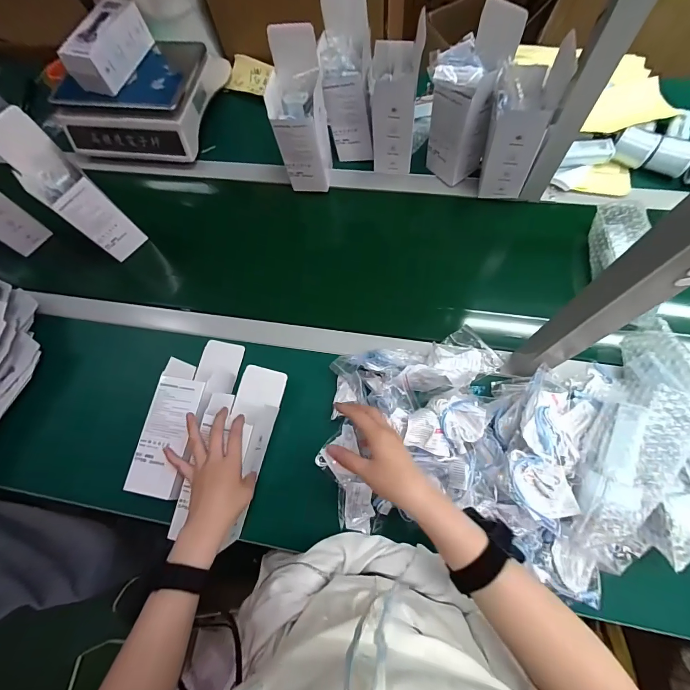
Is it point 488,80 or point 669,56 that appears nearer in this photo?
point 488,80

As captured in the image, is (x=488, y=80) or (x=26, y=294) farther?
(x=26, y=294)

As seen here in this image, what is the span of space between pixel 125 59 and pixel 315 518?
2.929ft

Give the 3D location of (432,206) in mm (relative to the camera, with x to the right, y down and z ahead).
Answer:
(188, -299, 766)

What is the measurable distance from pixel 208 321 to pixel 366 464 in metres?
0.768

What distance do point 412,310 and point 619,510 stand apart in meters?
0.543

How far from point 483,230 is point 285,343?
0.614 metres

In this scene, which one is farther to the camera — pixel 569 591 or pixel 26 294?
pixel 26 294

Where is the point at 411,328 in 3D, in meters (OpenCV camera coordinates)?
(0.162, -0.039, 0.862)

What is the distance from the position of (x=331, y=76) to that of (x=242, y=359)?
1.603ft

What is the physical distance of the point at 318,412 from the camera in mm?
578

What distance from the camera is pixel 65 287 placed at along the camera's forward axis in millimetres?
833

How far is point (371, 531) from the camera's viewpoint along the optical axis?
498 millimetres

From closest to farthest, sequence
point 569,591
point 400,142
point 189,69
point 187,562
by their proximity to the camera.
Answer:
point 187,562, point 569,591, point 400,142, point 189,69

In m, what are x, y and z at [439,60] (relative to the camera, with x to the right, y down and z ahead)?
(0.141, -0.425, 0.532)

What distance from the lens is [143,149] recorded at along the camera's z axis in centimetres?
74.7

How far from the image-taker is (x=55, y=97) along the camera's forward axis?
0.681 m

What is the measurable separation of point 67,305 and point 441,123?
0.778m

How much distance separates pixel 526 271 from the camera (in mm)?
743

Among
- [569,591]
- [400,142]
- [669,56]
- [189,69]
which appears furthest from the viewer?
[669,56]

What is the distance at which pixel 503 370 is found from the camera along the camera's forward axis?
55.8 centimetres

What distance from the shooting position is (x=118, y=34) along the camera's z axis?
65.4 cm

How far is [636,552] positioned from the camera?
0.460m
